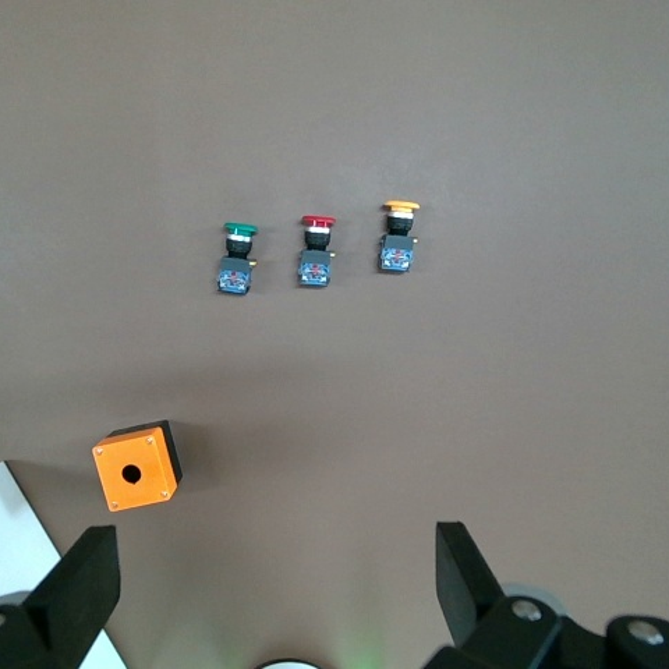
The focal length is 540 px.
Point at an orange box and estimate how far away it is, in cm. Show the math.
Pixel: (137, 463)
Endpoints: (100, 476), (176, 456)
Size in pixels = sqrt((176 - 100)^2 + (476 - 456)^2) = 79 px
Real size: about 8.7 cm
Depth = focal length * real size / size in pixels = 540 * 8.7 / 79 = 59.5 cm
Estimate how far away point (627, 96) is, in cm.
60.8
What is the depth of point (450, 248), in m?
0.632
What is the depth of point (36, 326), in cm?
64.0
